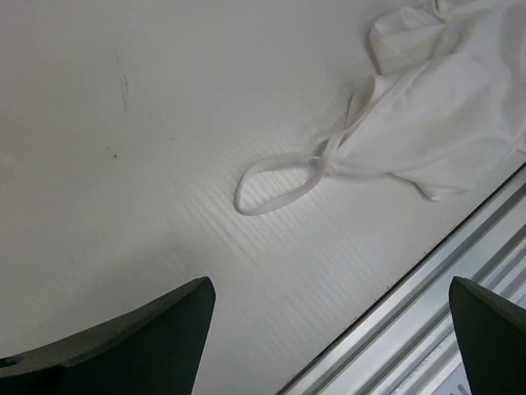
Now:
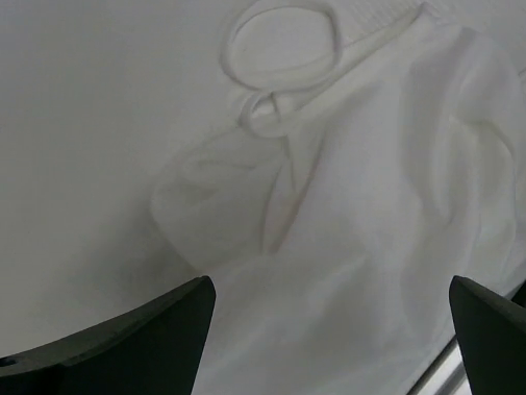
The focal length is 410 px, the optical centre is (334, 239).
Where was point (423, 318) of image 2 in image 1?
[513, 123]
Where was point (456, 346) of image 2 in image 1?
[513, 179]
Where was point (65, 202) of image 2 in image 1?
[322, 14]
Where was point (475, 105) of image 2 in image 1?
out of view
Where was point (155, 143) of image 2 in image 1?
[375, 0]
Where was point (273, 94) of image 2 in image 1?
out of view
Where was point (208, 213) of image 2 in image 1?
[394, 48]
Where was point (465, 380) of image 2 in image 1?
[516, 203]
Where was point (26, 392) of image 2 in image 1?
on the gripper
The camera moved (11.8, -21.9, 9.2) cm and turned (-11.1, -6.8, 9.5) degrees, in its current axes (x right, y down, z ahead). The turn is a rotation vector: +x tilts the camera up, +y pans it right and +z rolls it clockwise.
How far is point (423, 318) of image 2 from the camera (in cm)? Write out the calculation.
Same point in image 1: (513, 123)
Lens distortion: small
Corrected for the turn = (513, 123) rotated by (11.1, 6.8, -9.5) degrees = (561, -18)
Disparity in y = -18 - 318 = -336 px
Pixels from centre = -18 - 239 = -257 px
Depth = (focal length * move down - pixels from centre * move ahead) / disparity = (410 * (-21.9) - (-257) * 9.2) / (-336) = (-8979 - (-2364.4)) / (-336) = -6614.6 / (-336) = 19.7 cm
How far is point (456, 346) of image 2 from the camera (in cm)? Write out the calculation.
Same point in image 1: (513, 179)
Lens distortion: small
Corrected for the turn = (513, 179) rotated by (11.1, 6.8, -9.5) degrees = (566, 51)
Disparity in y = 51 - 346 = -295 px
Pixels from centre = 51 - 239 = -188 px
Depth = (focal length * move down - pixels from centre * move ahead) / disparity = (410 * (-21.9) - (-188) * 9.2) / (-295) = (-8979 - (-1729.6)) / (-295) = -7249.4 / (-295) = 24.6 cm
